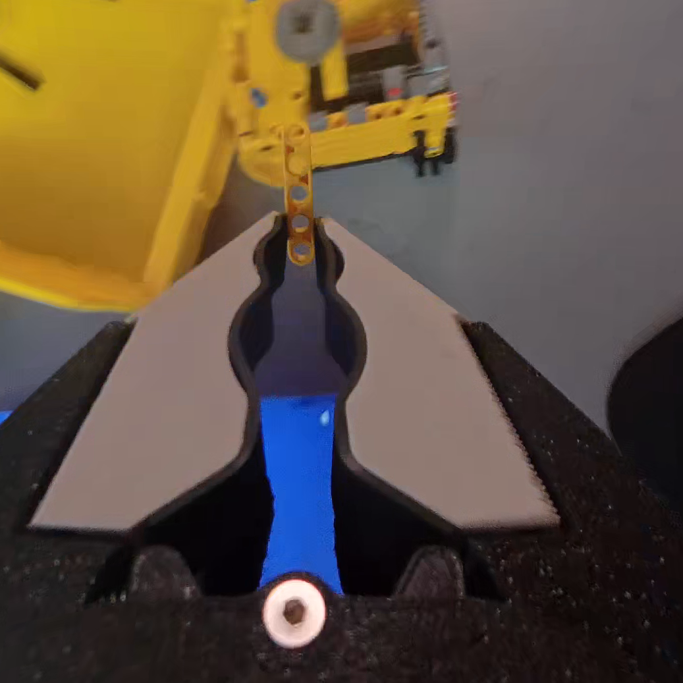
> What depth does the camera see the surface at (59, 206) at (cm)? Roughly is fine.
around 33cm
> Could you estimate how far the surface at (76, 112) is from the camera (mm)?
around 327mm
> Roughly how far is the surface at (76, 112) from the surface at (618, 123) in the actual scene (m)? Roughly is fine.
around 0.33m
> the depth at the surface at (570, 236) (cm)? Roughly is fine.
around 29cm
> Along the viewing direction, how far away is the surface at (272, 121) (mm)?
around 214mm
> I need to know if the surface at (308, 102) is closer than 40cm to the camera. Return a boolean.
true
